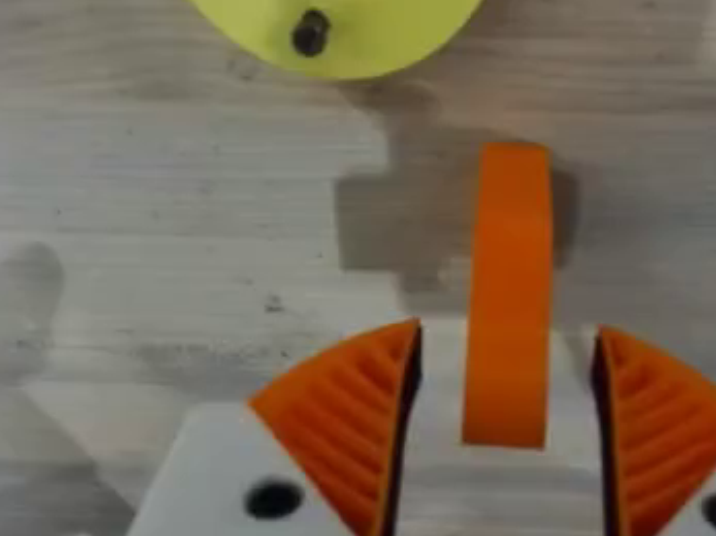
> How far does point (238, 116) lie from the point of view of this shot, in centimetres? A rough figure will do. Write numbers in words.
twenty-four centimetres
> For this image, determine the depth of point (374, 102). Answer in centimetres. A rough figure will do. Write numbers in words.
twenty-three centimetres
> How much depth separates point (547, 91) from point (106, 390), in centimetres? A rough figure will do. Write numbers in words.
eight centimetres
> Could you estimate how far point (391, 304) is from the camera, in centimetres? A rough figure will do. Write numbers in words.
twenty-seven centimetres
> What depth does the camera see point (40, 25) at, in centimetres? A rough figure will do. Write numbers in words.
twenty-three centimetres
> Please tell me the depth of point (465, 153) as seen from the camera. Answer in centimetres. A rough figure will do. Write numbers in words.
twenty-three centimetres
